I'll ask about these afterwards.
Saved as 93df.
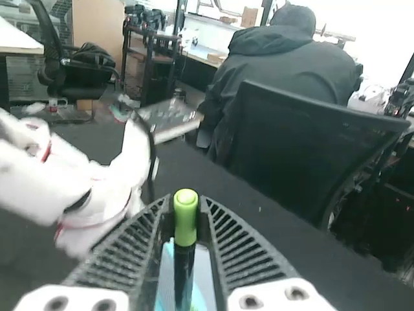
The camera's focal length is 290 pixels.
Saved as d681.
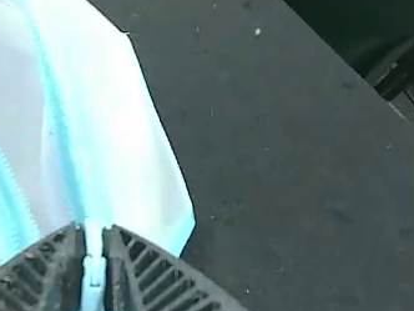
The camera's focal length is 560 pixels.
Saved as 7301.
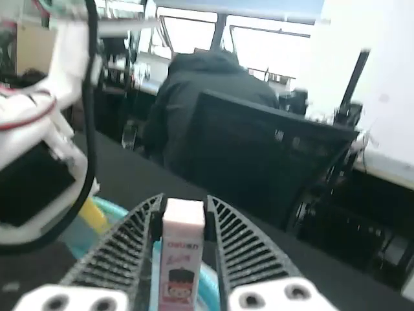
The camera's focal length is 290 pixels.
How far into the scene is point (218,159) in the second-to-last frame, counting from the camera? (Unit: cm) ~38.2 centimeters
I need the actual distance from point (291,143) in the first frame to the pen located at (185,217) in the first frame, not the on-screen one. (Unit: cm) ~64.4 centimeters
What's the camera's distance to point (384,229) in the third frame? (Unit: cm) ~145.8 centimeters
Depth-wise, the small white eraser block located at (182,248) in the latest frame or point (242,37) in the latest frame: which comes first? the small white eraser block located at (182,248) in the latest frame
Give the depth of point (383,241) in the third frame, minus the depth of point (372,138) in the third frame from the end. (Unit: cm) 81.8 centimeters
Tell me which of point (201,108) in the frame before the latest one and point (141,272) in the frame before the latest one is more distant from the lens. point (201,108) in the frame before the latest one
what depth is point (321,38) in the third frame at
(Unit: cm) ~221.1 centimeters
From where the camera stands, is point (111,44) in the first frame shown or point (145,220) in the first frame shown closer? point (145,220) in the first frame shown
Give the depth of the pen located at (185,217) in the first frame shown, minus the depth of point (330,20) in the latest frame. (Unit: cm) -204.2 centimeters
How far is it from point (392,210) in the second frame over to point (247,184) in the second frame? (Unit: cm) ~11.1 centimeters
